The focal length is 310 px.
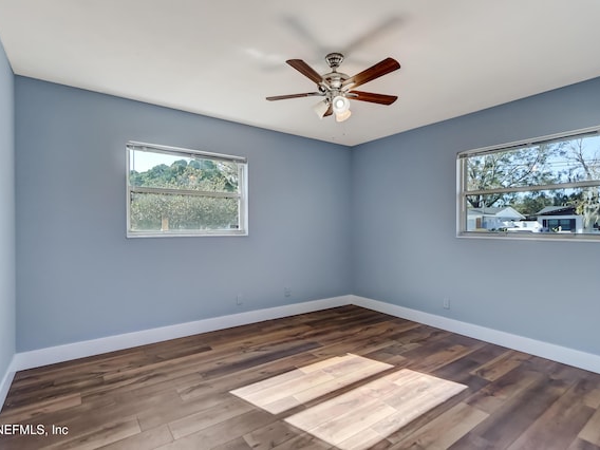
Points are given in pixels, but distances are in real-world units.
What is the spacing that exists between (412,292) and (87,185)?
155 inches

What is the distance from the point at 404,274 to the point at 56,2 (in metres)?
4.25

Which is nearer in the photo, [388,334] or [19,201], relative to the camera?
[19,201]

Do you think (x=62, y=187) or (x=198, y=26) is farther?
(x=62, y=187)

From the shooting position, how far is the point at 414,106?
3.34m

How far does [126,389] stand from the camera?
7.68ft

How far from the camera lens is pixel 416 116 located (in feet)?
12.0

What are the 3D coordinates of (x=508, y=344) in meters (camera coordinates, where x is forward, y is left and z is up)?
(3.23, -2.12, -1.22)

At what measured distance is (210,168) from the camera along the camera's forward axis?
12.3 ft

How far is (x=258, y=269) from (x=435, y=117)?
2.84 metres

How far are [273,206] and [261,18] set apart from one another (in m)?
2.49

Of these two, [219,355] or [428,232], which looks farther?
[428,232]

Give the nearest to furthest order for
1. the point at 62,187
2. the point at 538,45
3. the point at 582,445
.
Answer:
the point at 582,445 < the point at 538,45 < the point at 62,187

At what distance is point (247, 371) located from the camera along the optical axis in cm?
267

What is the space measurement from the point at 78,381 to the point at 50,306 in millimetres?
761

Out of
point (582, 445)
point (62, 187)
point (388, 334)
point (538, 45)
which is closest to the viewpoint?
point (582, 445)

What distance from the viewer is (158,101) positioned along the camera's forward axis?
10.5ft

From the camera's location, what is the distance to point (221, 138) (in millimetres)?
3737

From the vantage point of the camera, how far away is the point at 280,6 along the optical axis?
184 centimetres

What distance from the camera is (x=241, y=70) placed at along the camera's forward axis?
2.55 m

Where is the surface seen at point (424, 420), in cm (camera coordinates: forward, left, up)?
(202, -79, -126)

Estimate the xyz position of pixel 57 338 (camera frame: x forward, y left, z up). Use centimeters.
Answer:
(276, 219, -103)

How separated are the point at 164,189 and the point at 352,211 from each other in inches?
113
